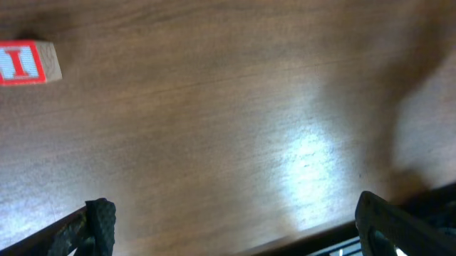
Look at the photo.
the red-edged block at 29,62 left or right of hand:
Left.
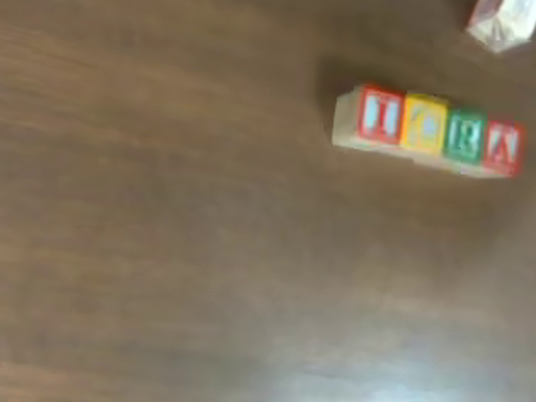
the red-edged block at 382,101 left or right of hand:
Right.
